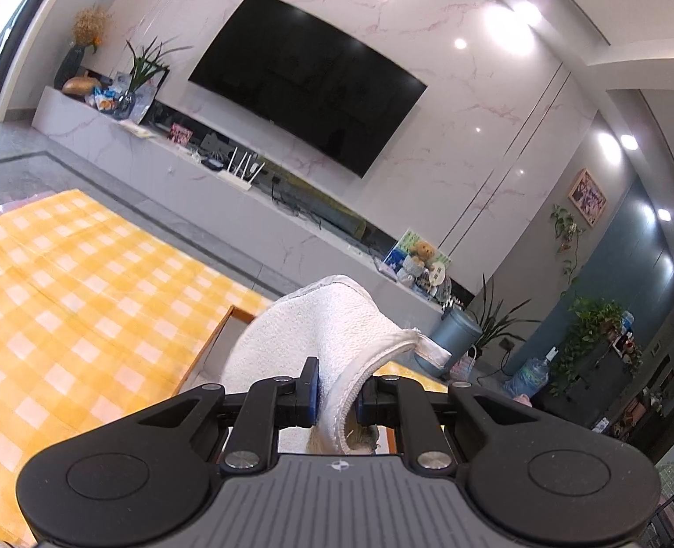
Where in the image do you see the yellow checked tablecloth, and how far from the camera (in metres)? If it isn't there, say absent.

(75, 300), 0.32 m

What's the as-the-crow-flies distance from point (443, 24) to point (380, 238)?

1.48 m

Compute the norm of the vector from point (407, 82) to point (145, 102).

1.58 m

